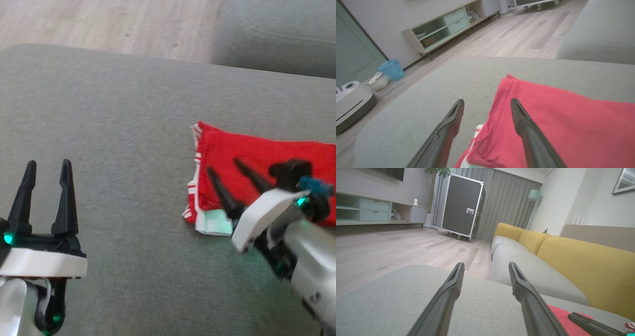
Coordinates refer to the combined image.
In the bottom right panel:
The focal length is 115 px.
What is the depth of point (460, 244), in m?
2.320
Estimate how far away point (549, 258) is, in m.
1.308
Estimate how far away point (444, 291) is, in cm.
7.2
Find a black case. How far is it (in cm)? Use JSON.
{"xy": [462, 205], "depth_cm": 244.0}
